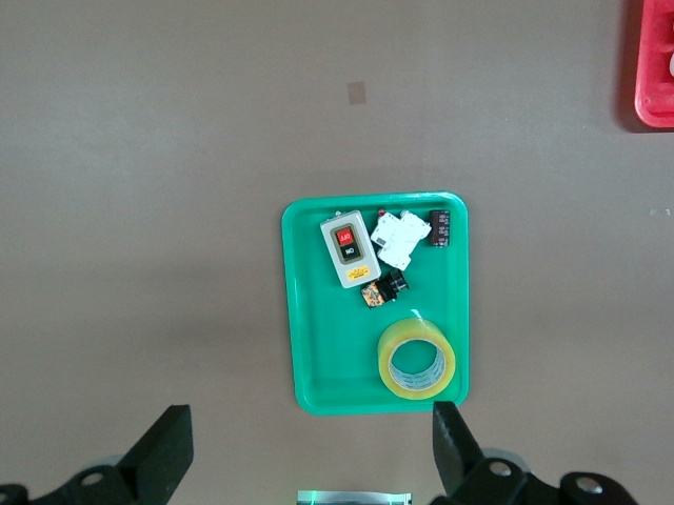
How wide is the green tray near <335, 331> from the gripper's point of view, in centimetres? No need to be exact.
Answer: 27cm
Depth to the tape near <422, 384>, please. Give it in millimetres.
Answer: 611mm
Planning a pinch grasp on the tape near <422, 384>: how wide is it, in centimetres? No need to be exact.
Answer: 11cm
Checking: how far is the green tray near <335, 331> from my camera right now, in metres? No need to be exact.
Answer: 0.64m
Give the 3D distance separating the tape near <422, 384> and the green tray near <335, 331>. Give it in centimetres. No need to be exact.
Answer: 15cm
